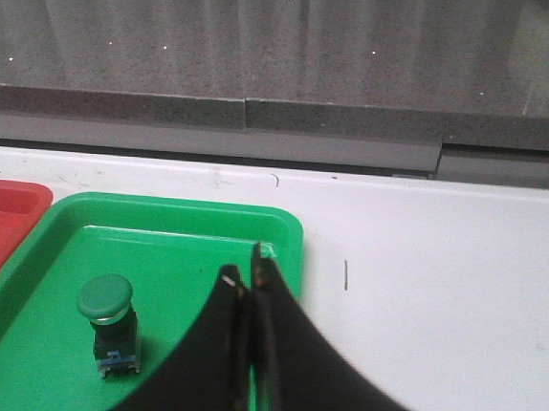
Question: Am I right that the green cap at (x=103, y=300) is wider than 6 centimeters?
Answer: No.

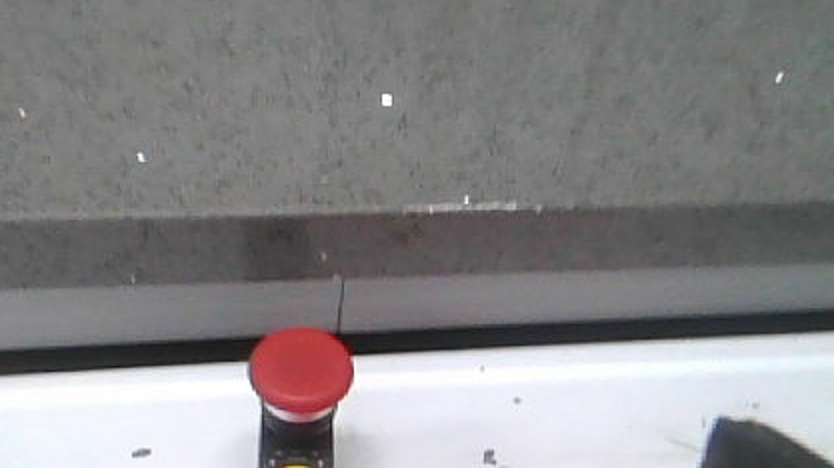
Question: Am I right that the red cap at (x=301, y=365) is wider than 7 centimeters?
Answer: No.

